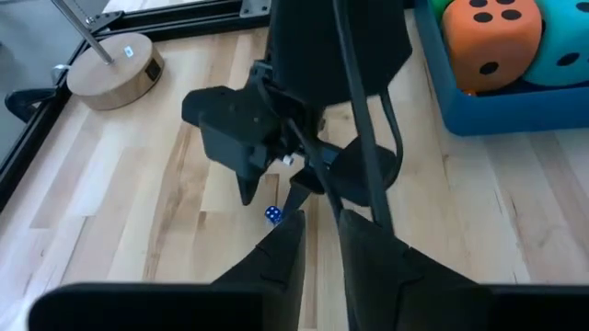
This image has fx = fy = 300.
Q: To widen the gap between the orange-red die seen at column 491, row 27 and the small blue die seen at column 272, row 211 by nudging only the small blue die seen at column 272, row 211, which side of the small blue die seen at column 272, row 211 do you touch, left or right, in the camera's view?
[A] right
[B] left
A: [A]
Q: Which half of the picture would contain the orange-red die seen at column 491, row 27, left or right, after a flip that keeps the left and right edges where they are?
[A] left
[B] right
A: [B]
